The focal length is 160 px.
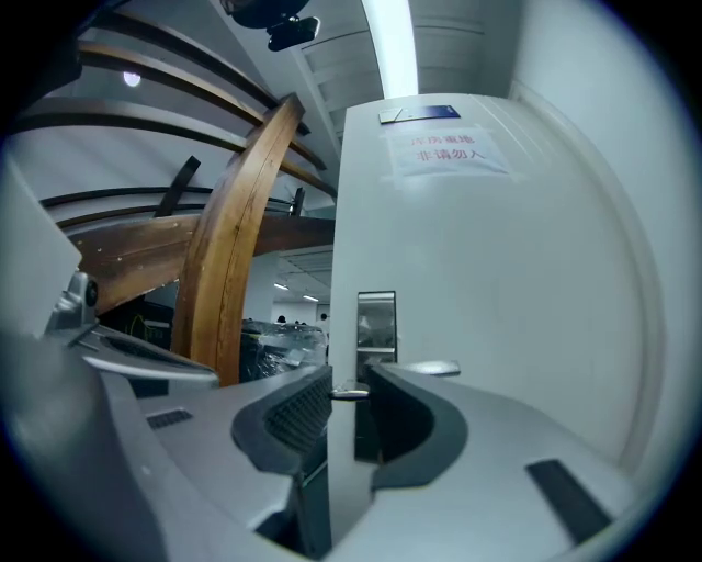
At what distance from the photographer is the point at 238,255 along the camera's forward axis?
0.42m

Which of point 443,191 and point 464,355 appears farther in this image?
point 443,191

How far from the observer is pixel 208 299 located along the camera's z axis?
327 millimetres

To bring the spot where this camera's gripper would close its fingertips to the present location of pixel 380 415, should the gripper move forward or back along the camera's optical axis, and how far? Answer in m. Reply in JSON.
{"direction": "back", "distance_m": 0.019}

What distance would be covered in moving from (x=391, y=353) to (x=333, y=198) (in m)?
1.60

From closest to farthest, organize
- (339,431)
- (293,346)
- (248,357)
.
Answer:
(339,431) < (248,357) < (293,346)

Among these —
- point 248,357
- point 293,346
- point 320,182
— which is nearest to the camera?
point 248,357

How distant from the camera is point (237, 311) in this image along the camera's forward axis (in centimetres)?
40.6

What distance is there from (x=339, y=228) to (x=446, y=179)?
10.74 inches

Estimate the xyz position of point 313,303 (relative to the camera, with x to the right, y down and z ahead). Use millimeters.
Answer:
(-903, 490, 3698)

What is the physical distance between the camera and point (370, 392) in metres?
0.10

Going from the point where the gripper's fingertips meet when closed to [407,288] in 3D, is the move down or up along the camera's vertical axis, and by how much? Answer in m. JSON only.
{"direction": "up", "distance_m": 0.042}

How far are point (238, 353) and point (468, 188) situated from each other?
0.71m

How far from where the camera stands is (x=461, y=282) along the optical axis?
0.837ft

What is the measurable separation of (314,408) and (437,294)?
0.820 feet

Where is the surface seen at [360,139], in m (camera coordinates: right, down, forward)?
(0.024, -0.455, 0.435)

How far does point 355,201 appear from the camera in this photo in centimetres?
36.7

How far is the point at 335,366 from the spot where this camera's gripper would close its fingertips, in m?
0.20

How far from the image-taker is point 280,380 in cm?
8.0

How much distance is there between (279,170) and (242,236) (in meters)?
0.52

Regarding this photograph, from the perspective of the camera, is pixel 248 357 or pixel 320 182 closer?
pixel 248 357

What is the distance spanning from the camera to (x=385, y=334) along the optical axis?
26.6 cm

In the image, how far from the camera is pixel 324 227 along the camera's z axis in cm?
137.5

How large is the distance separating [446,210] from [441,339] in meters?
0.25

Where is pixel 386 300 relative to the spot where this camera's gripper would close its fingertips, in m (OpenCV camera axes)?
(0.066, -0.021, 0.176)

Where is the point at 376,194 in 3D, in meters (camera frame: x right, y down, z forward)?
(0.055, -0.201, 0.354)

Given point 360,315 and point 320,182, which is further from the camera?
point 320,182
